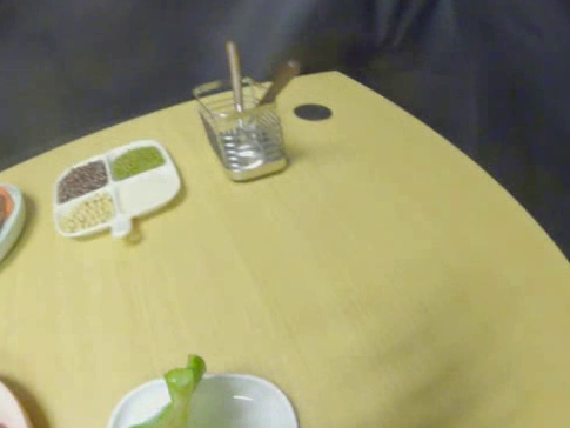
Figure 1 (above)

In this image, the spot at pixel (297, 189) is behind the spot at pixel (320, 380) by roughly 0.181 m.
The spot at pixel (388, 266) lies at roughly 0.352 m from the camera.
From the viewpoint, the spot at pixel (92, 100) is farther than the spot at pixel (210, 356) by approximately 0.361 m.
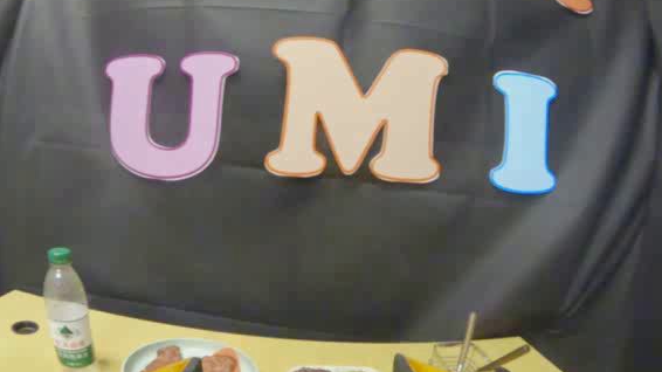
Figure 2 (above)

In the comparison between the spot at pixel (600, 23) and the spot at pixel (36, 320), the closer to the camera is the spot at pixel (36, 320).
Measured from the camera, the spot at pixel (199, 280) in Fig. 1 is 0.348 m away.
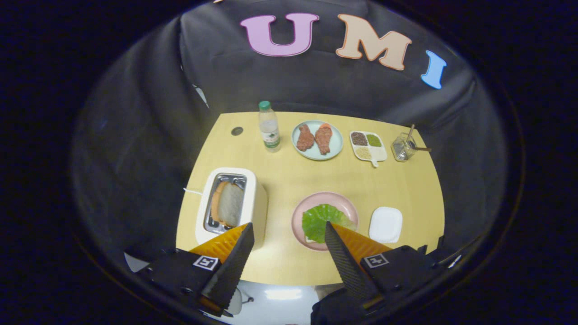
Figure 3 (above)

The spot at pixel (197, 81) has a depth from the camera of 0.522 m.
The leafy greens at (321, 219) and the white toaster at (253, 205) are 0.221 m apart.
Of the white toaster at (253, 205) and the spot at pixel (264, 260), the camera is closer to the white toaster at (253, 205).
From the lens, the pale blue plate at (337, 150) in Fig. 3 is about 0.551 m away.
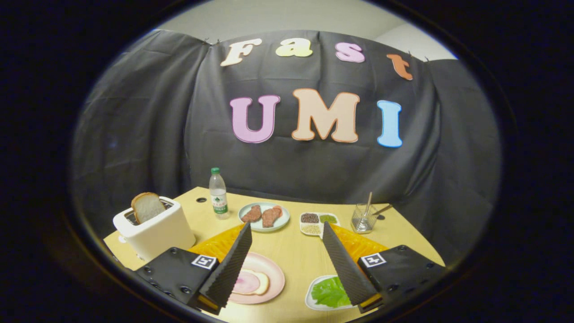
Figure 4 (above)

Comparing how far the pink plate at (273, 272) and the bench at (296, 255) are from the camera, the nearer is the pink plate.
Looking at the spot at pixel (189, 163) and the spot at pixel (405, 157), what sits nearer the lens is the spot at pixel (405, 157).
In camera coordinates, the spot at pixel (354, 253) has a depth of 0.080 m.
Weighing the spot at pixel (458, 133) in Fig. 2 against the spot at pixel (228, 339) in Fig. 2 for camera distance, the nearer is the spot at pixel (228, 339) in Fig. 2.
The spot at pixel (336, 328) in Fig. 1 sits 0.302 m from the camera.
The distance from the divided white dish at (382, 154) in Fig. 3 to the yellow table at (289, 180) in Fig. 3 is 0.414 m.
